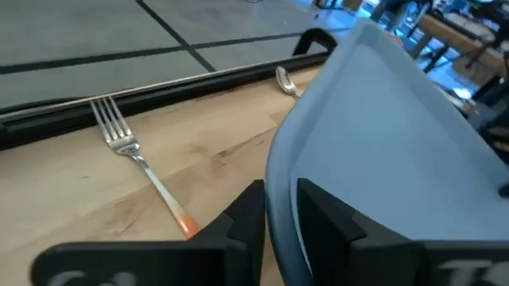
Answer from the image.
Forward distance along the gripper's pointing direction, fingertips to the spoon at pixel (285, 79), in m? 0.360 metres
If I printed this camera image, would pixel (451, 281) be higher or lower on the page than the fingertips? lower
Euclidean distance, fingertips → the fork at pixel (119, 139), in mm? 228 millimetres
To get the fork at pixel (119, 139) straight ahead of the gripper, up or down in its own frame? down
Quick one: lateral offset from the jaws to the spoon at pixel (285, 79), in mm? 37 millimetres to the right
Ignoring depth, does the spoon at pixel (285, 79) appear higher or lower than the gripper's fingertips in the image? higher
